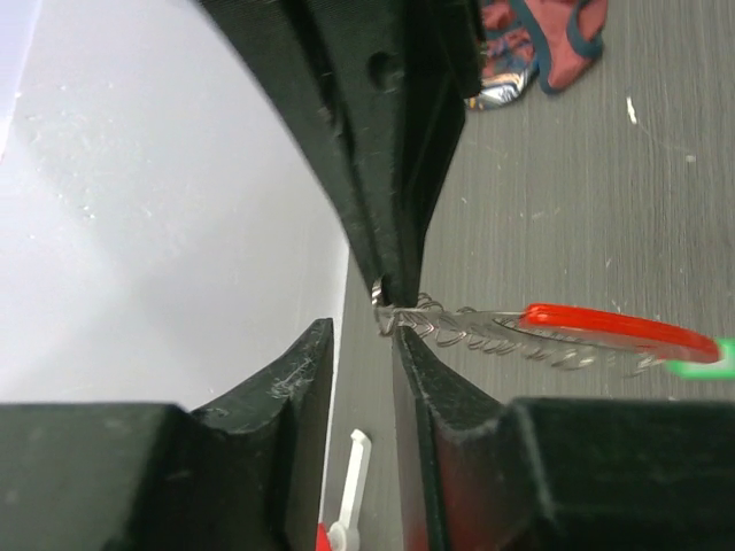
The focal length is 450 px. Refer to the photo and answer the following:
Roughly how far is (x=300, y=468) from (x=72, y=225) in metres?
0.74

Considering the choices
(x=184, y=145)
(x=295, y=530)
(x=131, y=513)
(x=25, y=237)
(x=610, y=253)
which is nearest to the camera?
(x=131, y=513)

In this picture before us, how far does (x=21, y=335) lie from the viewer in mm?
625

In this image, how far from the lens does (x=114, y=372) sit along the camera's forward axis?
0.69 metres

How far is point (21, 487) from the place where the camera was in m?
0.03

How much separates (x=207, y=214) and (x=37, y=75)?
30.8cm

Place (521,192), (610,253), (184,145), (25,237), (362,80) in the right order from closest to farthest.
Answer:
(362,80) < (610,253) < (521,192) < (25,237) < (184,145)

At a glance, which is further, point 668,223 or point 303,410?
point 668,223

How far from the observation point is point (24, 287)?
63.1 cm

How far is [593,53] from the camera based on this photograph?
522mm

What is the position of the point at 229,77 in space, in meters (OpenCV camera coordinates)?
(-0.256, -0.370, 0.826)

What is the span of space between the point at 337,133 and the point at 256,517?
0.322 feet

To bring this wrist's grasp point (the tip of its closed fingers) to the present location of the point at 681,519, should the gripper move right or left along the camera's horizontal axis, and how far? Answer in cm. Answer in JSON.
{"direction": "right", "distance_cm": 2.3}

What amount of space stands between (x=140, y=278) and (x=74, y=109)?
0.900 feet

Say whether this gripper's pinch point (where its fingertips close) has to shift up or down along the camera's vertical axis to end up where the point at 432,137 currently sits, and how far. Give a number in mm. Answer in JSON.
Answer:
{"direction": "up", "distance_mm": 67}

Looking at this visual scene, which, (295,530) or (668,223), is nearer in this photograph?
(295,530)

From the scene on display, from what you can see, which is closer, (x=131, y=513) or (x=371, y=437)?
(x=131, y=513)

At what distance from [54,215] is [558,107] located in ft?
2.37

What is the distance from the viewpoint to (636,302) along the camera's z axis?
45.4 centimetres

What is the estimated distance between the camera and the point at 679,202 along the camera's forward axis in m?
0.44

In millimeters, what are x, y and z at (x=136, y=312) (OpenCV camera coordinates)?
(-368, 56, 711)

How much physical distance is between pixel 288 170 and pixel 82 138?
347 mm

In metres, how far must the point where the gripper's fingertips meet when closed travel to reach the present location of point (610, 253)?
0.43

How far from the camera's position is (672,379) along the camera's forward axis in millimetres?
417

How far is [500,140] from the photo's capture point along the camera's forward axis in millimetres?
639

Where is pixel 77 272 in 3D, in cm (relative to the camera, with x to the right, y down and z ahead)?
(-43.6, -0.7, 66.9)

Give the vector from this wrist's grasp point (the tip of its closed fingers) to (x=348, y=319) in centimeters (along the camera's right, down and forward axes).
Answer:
(-3.5, 6.5, 73.0)
